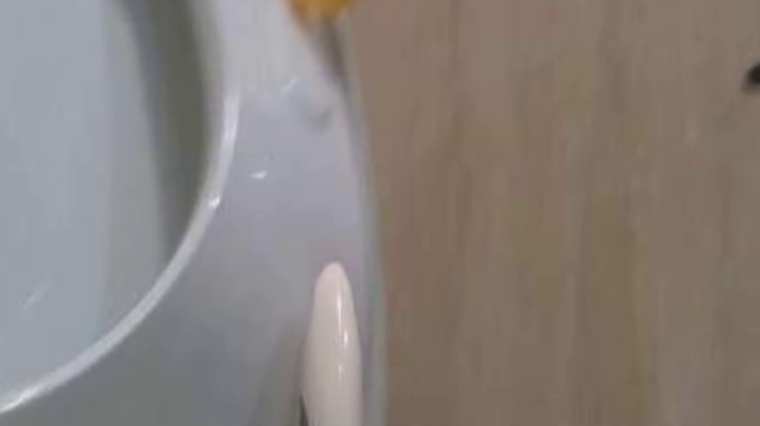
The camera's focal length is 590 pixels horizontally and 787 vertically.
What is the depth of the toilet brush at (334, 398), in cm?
19.3
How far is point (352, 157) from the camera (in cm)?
27.6
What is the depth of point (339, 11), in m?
0.281
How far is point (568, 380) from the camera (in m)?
0.479
